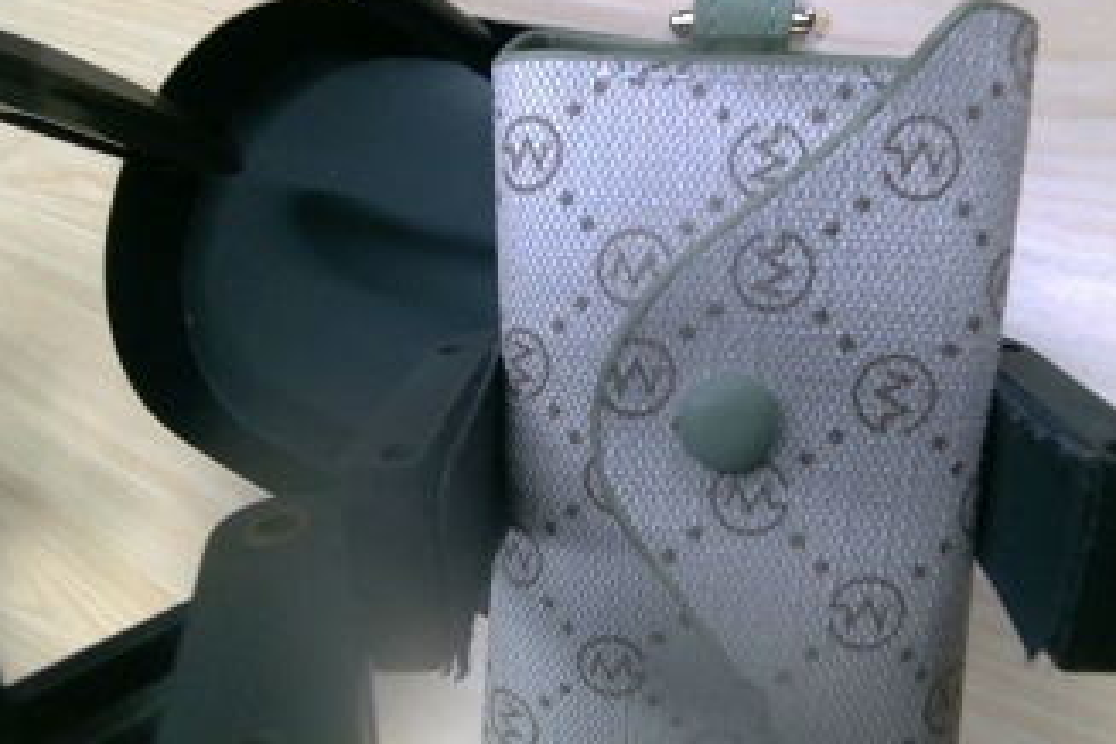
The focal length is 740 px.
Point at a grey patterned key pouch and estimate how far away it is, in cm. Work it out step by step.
Location: (752, 401)
Opposite edges: (502, 358), (993, 366)
Size in pixels = √((993 − 502)² + (366 − 358)²) = 491 px
Physical size ≈ 5.2 cm
Distance from the camera = focal length × physical size / size in pixels = 740 × 5.2 / 491 = 7.8 cm
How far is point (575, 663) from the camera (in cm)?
8.2
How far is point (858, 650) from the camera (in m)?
0.079
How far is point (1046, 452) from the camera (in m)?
0.072
